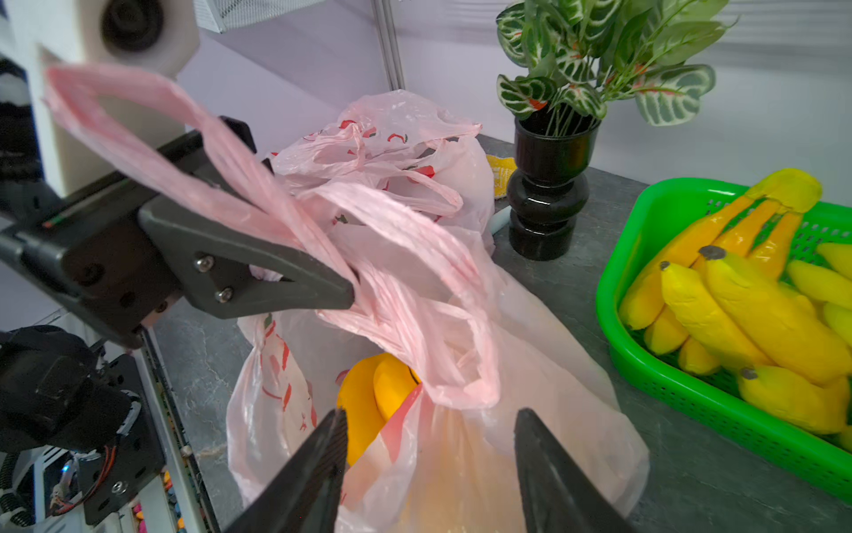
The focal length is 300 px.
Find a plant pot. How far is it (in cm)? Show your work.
Location: (548, 185)
Endpoints: (508, 184), (588, 193)
Apparent size = √((588 - 508)² + (193 - 184)²) = 81 px
Actual size ≈ 10.0 cm
Distance = focal length × actual size / apparent size = 300 × 10.0 / 81 = 37.0 cm
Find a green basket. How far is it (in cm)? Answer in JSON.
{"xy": [672, 202], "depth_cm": 36.8}
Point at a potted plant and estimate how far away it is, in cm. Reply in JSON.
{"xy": [599, 50], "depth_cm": 25.4}
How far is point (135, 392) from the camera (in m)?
0.387
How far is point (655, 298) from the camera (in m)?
0.317
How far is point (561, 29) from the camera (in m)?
0.264
